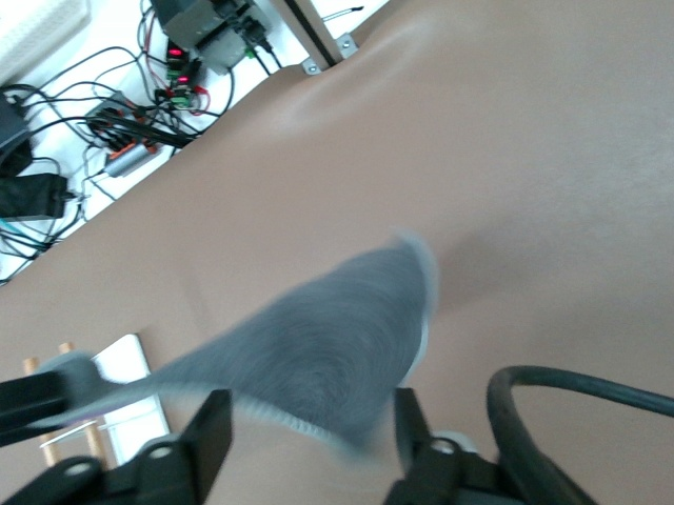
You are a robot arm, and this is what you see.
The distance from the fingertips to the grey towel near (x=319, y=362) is 4 centimetres.
